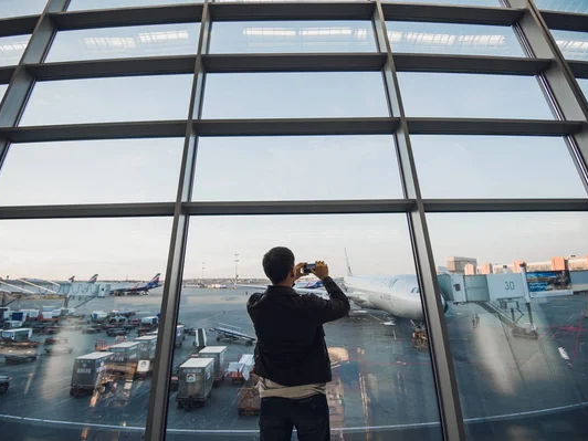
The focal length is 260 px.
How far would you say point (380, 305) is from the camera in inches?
66.7

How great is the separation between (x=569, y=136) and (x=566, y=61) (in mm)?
742

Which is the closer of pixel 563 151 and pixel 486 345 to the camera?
pixel 486 345

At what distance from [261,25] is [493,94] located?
2273 mm

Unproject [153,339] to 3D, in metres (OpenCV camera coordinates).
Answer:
(-0.90, 0.76, 1.60)

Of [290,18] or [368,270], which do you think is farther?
[290,18]

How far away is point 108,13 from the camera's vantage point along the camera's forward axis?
8.15ft

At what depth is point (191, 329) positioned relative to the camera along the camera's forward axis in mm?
1606

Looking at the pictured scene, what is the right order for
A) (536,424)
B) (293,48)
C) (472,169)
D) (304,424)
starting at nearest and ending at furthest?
(304,424), (536,424), (472,169), (293,48)

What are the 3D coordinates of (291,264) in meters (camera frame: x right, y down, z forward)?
(-0.01, 0.19, 1.08)

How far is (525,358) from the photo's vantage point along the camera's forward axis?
5.39 feet

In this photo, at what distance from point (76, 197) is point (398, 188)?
2392mm

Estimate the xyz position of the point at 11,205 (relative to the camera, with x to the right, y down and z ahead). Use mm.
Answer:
(-2021, -111, 1768)

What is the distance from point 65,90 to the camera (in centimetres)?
223

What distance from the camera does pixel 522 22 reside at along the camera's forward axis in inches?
103

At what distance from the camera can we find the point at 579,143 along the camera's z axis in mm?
2082

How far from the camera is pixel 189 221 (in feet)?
5.71

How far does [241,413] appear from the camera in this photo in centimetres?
148

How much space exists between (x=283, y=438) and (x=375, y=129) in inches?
77.1

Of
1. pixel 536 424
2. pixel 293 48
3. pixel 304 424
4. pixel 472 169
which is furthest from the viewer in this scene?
pixel 293 48

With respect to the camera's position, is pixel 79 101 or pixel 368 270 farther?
pixel 79 101

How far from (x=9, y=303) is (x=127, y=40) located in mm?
2551

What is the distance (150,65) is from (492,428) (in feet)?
11.8
